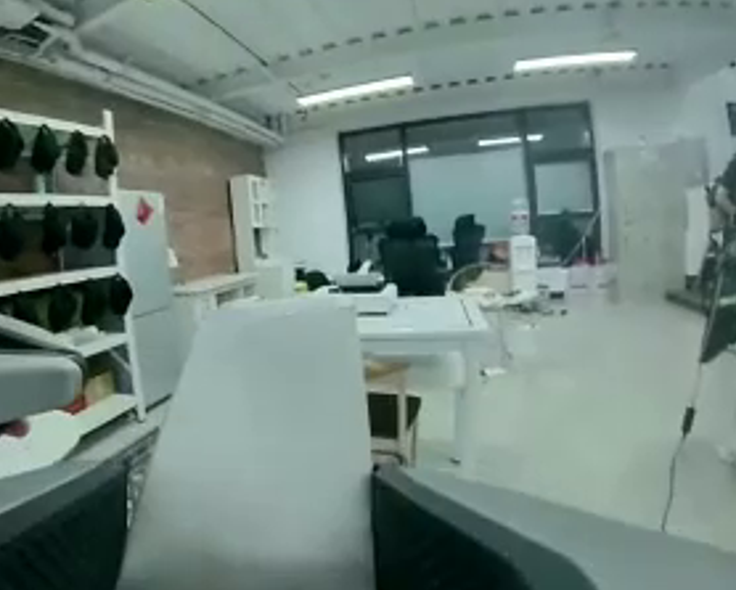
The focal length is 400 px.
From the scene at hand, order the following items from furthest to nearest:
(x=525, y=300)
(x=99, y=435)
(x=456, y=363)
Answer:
(x=525, y=300)
(x=99, y=435)
(x=456, y=363)

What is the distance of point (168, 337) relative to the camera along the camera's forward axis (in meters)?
2.54

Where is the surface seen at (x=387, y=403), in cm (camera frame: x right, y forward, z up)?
(8.6, 158.1, -42.6)

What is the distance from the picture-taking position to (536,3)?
288.9cm

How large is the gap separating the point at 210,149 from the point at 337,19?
208.6 cm

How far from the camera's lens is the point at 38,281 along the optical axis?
1.47 meters

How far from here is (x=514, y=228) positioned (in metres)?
4.79

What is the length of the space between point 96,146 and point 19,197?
606mm

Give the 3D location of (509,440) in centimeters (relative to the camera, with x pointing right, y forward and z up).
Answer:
(74.0, 202.9, -73.2)

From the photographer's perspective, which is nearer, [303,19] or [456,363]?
[456,363]

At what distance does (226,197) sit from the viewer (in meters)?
4.45

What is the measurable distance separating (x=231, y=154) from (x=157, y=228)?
100.63 inches

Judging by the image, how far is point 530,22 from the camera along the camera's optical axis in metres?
3.08

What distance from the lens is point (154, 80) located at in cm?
258.8

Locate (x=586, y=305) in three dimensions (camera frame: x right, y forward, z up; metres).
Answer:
(2.545, 4.619, -0.134)

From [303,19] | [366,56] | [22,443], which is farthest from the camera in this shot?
[366,56]

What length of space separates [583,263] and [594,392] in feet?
8.92

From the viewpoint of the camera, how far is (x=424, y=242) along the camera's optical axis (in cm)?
341.7

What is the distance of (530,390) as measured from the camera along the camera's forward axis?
2615 millimetres

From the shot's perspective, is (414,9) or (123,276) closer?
(123,276)

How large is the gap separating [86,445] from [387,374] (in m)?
1.80

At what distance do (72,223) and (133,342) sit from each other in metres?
0.83

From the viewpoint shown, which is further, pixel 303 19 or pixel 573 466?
pixel 303 19
